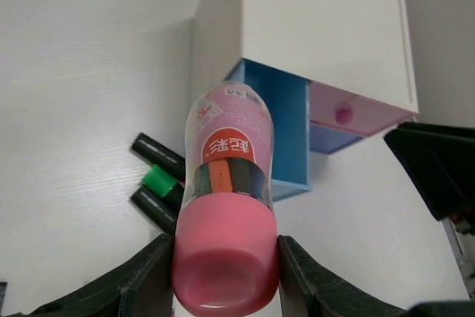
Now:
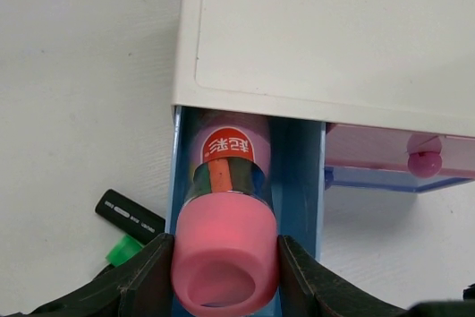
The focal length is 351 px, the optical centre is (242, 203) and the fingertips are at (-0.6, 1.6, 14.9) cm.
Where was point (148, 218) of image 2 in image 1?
[172, 154]
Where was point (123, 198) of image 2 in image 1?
[152, 140]
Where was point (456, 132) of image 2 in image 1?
[364, 94]
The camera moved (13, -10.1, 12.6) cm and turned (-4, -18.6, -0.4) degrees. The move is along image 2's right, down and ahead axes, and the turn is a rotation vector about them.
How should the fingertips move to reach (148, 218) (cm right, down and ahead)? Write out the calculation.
Match in image 1: (172, 154)
Lens distortion: small
With the camera's turn undone = (172, 154) rotated by (4, 18.6, 0.4) degrees = (287, 129)
Disparity in x = 287 - 148 = 139 px
Pixels from centre = 287 - 242 = 45 px
Depth = (focal length · move right - pixels from centre · move ahead) / disparity = (351 · 13 - 45 · 12.6) / 139 = (4563 - 567) / 139 = 3996 / 139 = 28.7 cm
Right of the camera = (x - centre x) · depth / focal length = (148 - 242) · 28.7 / 351 = -7.7 cm
Down from the camera = (y - centre y) · depth / focal length = (218 - 203) · 28.7 / 351 = 1.2 cm
From the fingertips = (right, down, depth) - fingertips = (-7.7, 1.2, 28.7) - (-0.6, 1.6, 14.9) = (-7.1, -0.4, 13.8) cm
Between the fingers? no
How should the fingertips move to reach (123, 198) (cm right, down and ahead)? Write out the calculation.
Match in image 1: (152, 140)
Lens distortion: small
With the camera's turn undone = (152, 140) rotated by (4, 18.6, 0.4) degrees = (268, 116)
Disparity in x = 268 - 123 = 145 px
Pixels from centre = 268 - 242 = 26 px
Depth = (focal length · move right - pixels from centre · move ahead) / disparity = (351 · 13 - 26 · 12.6) / 145 = (4563 - 327.6) / 145 = 4235.4 / 145 = 29.2 cm
Right of the camera = (x - centre x) · depth / focal length = (123 - 242) · 29.2 / 351 = -9.9 cm
Down from the camera = (y - centre y) · depth / focal length = (198 - 203) · 29.2 / 351 = -0.4 cm
From the fingertips = (right, down, depth) - fingertips = (-9.9, -0.4, 29.2) - (-0.6, 1.6, 14.9) = (-9.3, -2.0, 14.3) cm
Between the fingers? no
